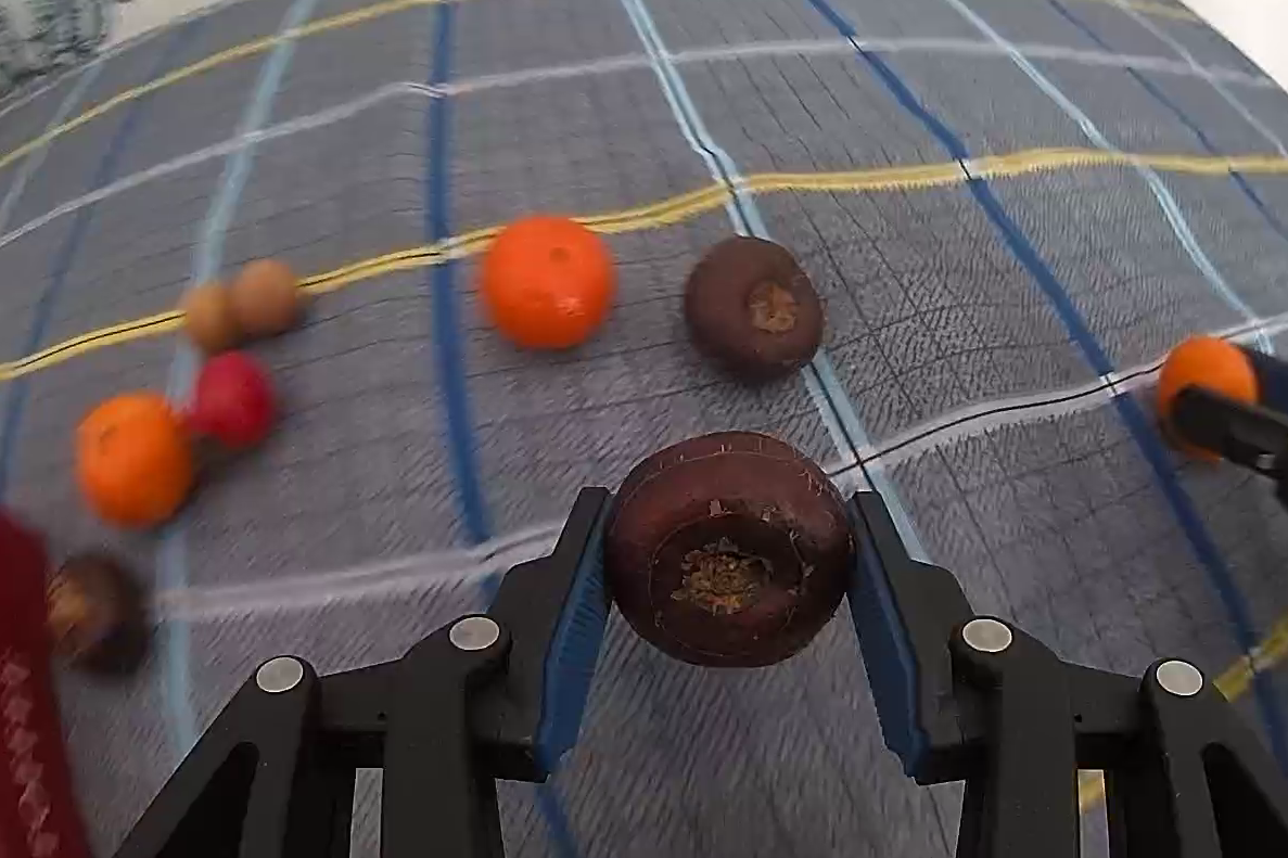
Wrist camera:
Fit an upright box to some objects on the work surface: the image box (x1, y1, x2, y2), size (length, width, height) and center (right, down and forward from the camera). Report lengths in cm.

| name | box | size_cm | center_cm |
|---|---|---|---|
| red radish | [186, 351, 278, 449] | [2.5, 2.3, 2.2] | [-12.1, -0.2, 17.3] |

